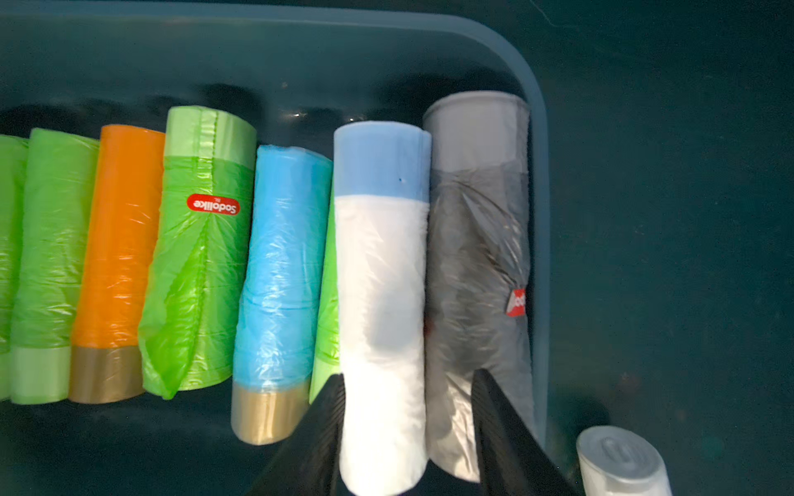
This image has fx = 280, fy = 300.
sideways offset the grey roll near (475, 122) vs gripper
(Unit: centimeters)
The side offset from the fingertips to the grey roll near (475, 122) works out to 3 cm to the right.
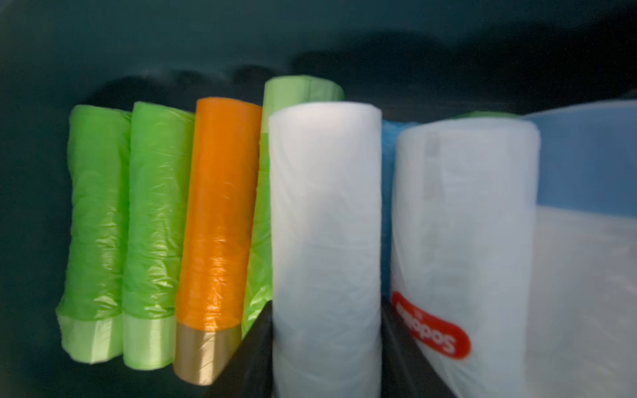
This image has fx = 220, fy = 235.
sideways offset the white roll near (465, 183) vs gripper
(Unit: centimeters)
The side offset from the fingertips to the white roll near (465, 183) works out to 4 cm to the right.
